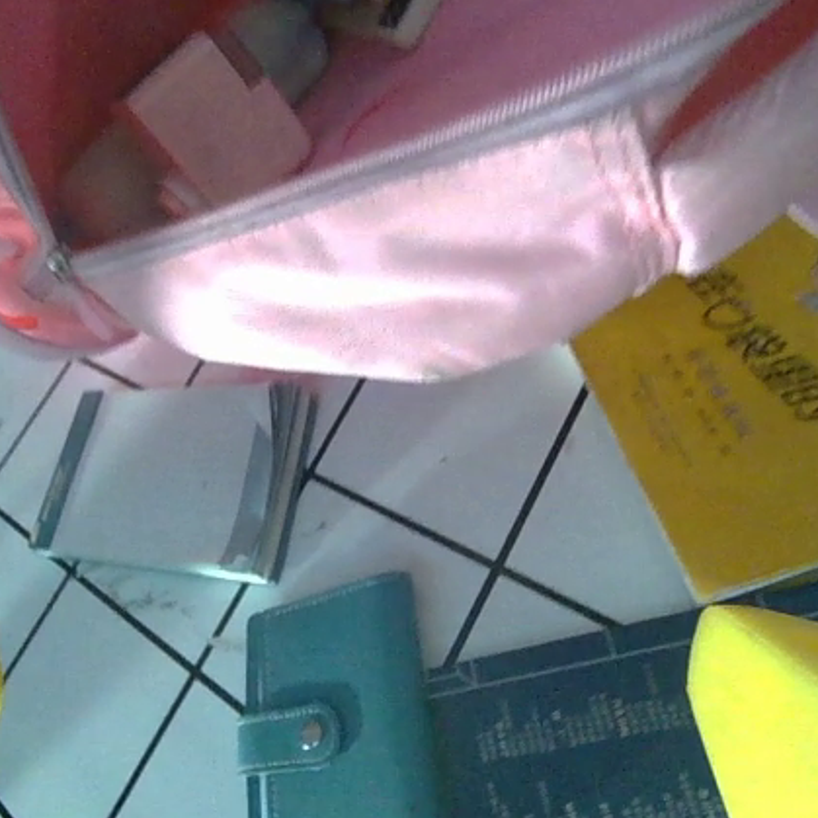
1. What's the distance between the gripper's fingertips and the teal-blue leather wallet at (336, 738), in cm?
I estimate 21.2 centimetres.
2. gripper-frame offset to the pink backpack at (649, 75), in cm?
Move the gripper 5.7 centimetres right, 5.8 centimetres up and 8.2 centimetres forward.
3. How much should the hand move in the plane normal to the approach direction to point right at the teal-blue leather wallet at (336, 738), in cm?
Shift 0.2 centimetres right and 17.4 centimetres down.
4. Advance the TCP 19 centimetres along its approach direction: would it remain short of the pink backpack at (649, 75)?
No.
